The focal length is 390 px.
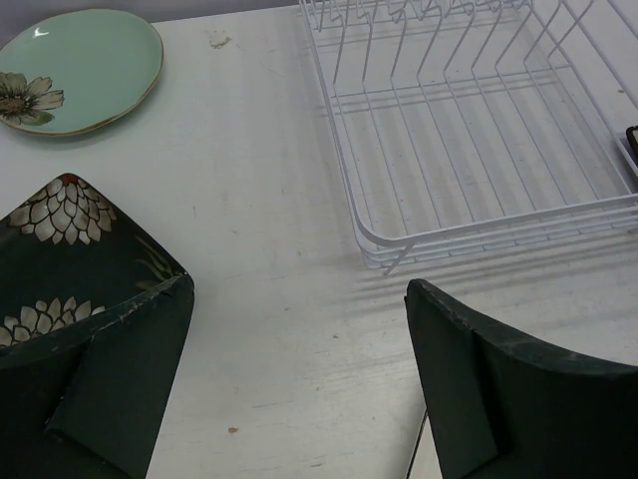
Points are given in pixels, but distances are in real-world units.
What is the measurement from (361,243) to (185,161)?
209 millimetres

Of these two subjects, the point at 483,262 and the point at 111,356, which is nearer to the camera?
the point at 111,356

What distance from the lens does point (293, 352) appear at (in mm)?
317

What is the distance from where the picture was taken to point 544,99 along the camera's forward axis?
0.429m

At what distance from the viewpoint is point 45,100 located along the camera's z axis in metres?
0.438

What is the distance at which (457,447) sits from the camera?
0.098 m

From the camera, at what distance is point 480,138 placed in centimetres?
40.8

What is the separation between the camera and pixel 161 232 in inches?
14.46

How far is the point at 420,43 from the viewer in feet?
1.549

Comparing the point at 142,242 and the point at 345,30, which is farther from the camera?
the point at 345,30

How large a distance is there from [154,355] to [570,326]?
1.099 ft

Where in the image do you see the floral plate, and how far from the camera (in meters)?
(60, 240), 0.355 meters

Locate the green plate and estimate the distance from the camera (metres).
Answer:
(85,65), 0.459 metres

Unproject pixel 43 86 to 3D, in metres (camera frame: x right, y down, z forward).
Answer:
(-0.310, -0.181, 0.447)

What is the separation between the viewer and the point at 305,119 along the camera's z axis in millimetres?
423

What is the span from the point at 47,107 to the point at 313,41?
0.314m

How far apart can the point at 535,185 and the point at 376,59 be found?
0.230 meters

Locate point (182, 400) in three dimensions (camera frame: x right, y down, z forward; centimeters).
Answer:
(-10.0, 12.2, 30.3)

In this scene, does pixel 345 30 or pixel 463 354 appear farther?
pixel 345 30

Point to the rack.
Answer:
(344,170)
